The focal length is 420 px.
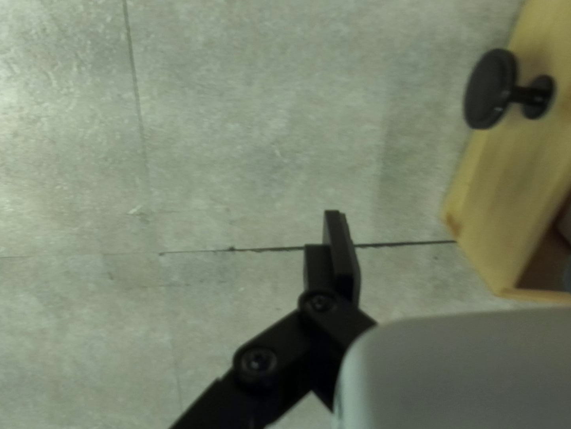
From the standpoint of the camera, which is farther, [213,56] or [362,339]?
[213,56]

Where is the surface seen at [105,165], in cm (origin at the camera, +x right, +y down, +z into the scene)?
(-8.7, -2.4, 20.5)

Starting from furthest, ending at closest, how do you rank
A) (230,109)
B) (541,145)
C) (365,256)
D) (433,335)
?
(365,256), (230,109), (541,145), (433,335)

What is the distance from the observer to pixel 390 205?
0.771 ft

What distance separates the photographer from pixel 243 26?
18.0cm

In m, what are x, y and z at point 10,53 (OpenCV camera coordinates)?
(-0.114, -0.067, 0.176)

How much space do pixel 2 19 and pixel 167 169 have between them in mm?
88

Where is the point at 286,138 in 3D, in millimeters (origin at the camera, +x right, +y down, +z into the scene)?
(0, -37, 208)

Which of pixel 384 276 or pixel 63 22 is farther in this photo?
pixel 384 276

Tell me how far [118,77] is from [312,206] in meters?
0.113

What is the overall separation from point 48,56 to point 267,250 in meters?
0.140

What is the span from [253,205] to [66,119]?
97mm

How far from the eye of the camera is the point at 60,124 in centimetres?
19.2

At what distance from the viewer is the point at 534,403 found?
0.064m

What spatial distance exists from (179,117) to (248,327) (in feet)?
0.467

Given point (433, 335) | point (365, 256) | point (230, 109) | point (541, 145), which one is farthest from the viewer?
point (365, 256)

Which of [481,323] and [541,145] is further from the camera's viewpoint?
[541,145]

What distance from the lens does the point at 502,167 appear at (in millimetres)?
190

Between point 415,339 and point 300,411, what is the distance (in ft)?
0.916

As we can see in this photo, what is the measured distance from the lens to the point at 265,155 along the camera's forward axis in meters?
0.212

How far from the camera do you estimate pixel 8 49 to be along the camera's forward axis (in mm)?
175

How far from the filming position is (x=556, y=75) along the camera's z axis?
16.5 centimetres

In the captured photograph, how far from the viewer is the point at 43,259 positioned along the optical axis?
0.750 feet
